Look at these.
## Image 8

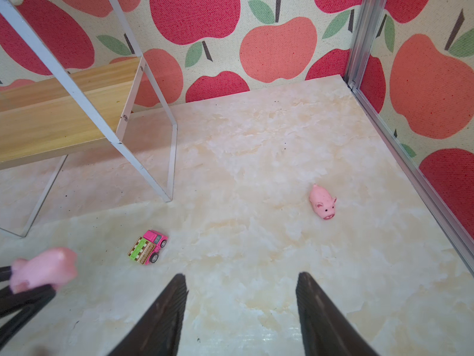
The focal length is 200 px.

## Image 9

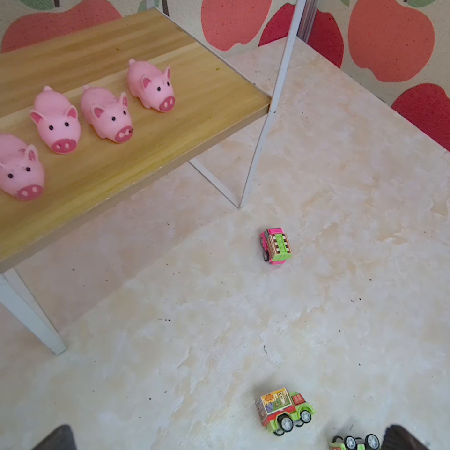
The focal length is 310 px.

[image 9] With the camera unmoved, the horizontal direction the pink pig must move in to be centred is right.
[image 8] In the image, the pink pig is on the right.
